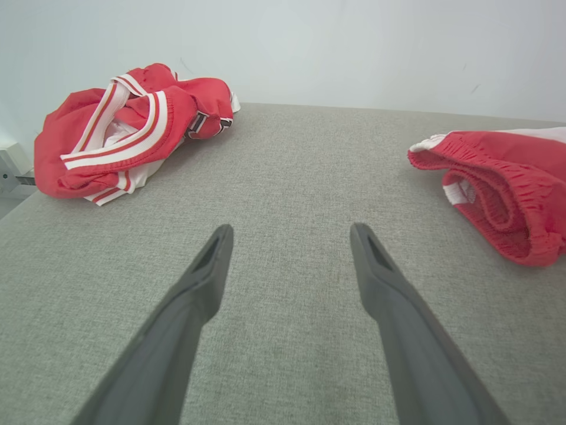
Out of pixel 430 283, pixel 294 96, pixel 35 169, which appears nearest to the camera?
pixel 430 283

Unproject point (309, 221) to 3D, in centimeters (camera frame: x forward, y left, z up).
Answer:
(22.5, -2.1, -0.7)

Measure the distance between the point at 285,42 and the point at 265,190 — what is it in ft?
1.405

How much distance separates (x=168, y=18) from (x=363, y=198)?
569mm

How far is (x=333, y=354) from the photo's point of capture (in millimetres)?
157

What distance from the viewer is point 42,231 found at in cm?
24.4

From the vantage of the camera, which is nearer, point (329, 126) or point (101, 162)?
point (101, 162)

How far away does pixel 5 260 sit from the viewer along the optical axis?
225 millimetres

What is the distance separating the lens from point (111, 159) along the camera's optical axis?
0.249m

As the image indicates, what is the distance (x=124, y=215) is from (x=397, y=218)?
0.229m

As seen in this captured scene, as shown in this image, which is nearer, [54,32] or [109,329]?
[109,329]

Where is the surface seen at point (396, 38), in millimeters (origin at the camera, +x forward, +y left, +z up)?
(517, -206, 316)

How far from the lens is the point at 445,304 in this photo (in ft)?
0.560

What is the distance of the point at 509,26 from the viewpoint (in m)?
0.474

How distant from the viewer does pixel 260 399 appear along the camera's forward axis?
0.146 metres

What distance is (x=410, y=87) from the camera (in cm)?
55.9

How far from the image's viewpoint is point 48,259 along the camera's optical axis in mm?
220

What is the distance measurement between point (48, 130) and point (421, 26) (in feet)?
1.942

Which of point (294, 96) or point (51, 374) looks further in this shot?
point (294, 96)

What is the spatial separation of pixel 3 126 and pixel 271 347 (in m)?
1.044

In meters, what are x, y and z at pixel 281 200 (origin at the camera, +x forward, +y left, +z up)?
(0.244, 0.001, 0.010)

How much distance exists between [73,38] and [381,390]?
0.832 metres

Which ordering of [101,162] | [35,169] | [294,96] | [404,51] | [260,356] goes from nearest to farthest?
[260,356], [101,162], [35,169], [404,51], [294,96]
